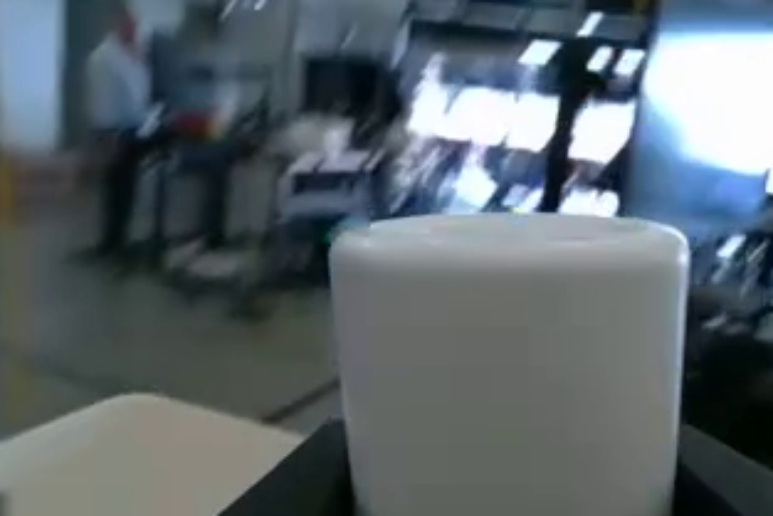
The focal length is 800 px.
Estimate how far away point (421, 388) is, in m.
0.080
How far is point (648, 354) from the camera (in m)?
0.082
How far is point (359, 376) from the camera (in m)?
0.085
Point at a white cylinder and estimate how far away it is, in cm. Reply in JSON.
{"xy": [507, 448], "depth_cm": 7.9}
